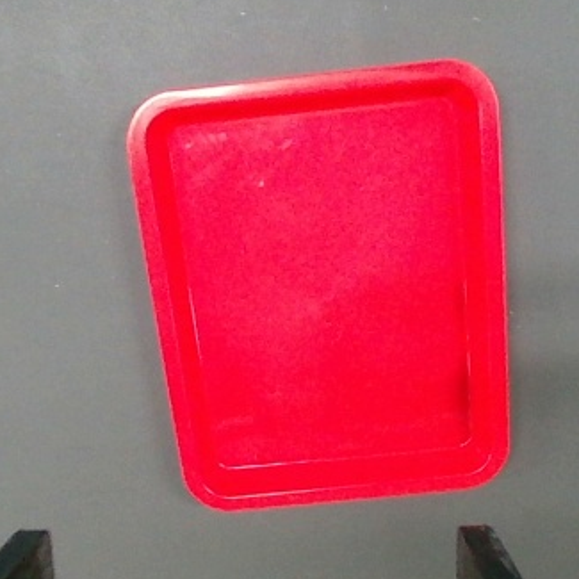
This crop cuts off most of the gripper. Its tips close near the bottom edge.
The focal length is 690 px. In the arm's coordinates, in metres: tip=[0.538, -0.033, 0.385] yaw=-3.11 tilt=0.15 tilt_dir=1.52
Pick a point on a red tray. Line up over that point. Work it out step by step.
Red tray: at (321, 211)
Where the gripper would land: (293, 276)
Error right in the image ≈ 0.022 m
Error up in the image ≈ 0.051 m
Image right, in the arm's axes = (cos(yaw), sin(yaw)) = (cos(-3.11), sin(-3.11)) = (-1.000, -0.032)
Image up, in the arm's axes = (-sin(yaw), cos(yaw)) = (0.032, -1.000)
Move = error right · image right + error up · image up = 0.022 · (-1.000, -0.032) + 0.051 · (0.032, -1.000) = (-0.020, -0.052) m
New position = tip + move = (0.538, -0.033) + (-0.020, -0.052) = (0.518, -0.085) m
Distance to move = √((-0.020)² + (-0.052)²) = 0.056 m
Lined up already (within 0.02 m)? 0.056 ≥ 0.02, so no
